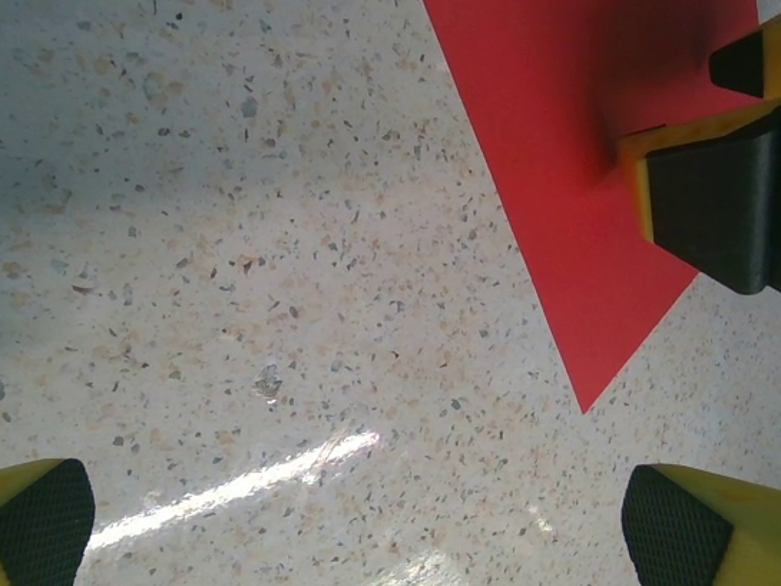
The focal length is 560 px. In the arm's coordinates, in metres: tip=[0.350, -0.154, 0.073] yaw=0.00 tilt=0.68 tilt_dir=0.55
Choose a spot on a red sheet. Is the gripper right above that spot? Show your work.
Red sheet: pixel (563, 113)
Going straight down, the gripper lands at: (220, 389)
Gap right in the image ≈ 0.133 m
Gap up in the image ≈ 0.080 m
Image right, in the arm's axes = (cos(yaw), sin(yaw)) = (cos(0.00), sin(0.00)) = (1.000, 0.000)
Image up, in the arm's axes = (-sin(yaw), cos(yaw)) = (0.000, 1.000)
Move = gap right × image right + gap up × image up = 0.133 × (1.000, 0.000) + 0.080 × (0.000, 1.000) = (0.133, 0.080) m
Target = tip + move = (0.350, -0.154) + (0.133, 0.080) = (0.483, -0.074) m
Length of the move = √(0.133² + 0.080²) = 0.155 m
Lined up (within 0.02 m)? 0.155 ≥ 0.02, so no
